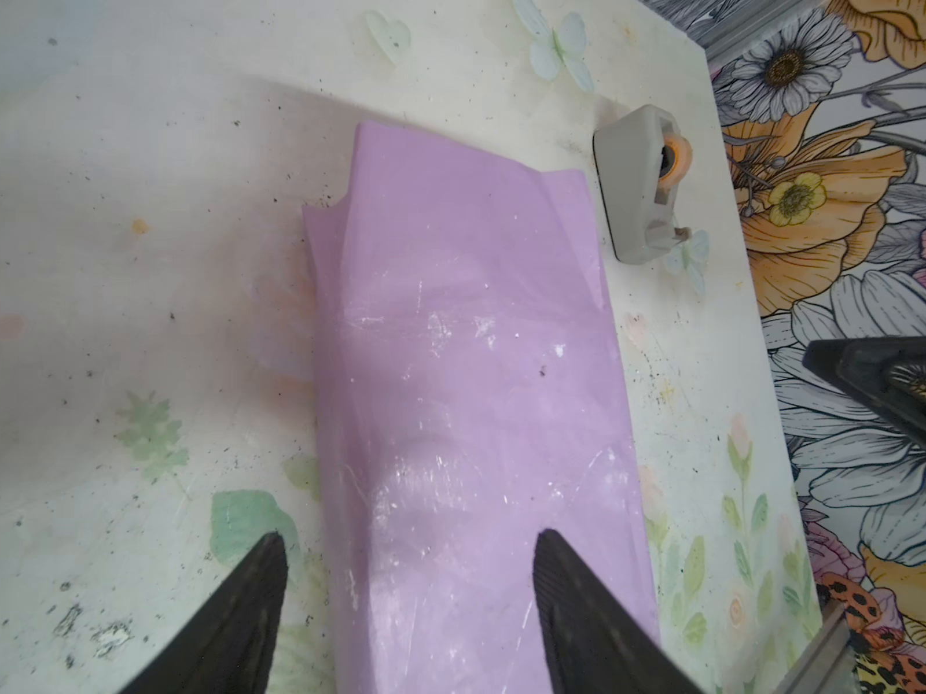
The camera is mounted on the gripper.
For the TCP to aim directly at the grey tape dispenser at (x=641, y=187), the required in-plane correction is twenty centimetres right and four centimetres up.
Looking down the gripper's axis, the fingertips are behind the grey tape dispenser at (x=641, y=187) by twenty-eight centimetres.
